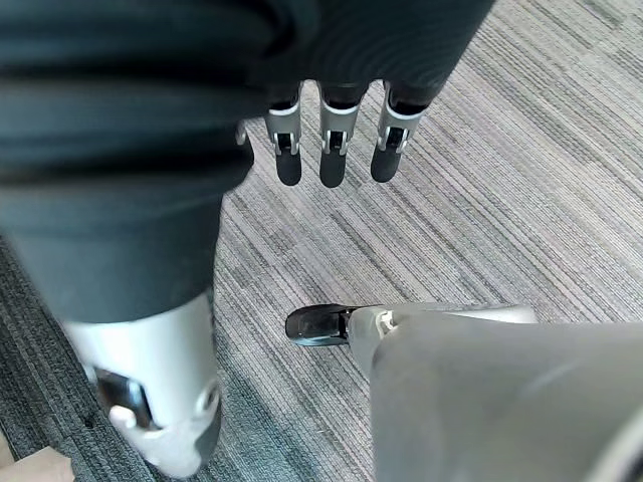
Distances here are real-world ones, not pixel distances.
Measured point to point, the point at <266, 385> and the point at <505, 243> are 48.7 cm apart.
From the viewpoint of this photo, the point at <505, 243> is 52.8 cm away.
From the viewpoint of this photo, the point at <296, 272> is 56.0 cm away.
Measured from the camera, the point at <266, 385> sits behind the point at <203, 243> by 47.0 cm.
